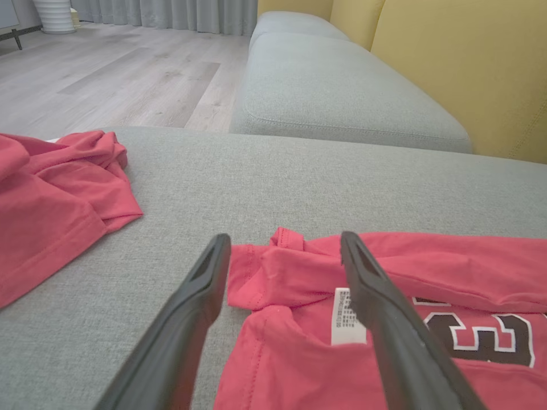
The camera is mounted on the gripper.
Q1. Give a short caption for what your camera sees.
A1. Gripper over red clothing on a sofa

Q2. Which has the lower depth value, the spot at <151, 39> or the spot at <179, 214>? Format: JSON
A2. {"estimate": "spot at <179, 214>"}

Q3. whether the mustard-yellow upholstered backrest @ <518, 74> is farther from the viewer than the spot at <531, 278>
Format: JSON
A3. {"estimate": true}

Q4. The spot at <480, 86> is how far from the camera? Use centimetres. Format: JSON
A4. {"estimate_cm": 66.9}

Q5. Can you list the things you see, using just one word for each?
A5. Sofa, clothes, floor, curtain, gripper

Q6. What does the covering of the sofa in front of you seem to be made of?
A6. Woven fabric

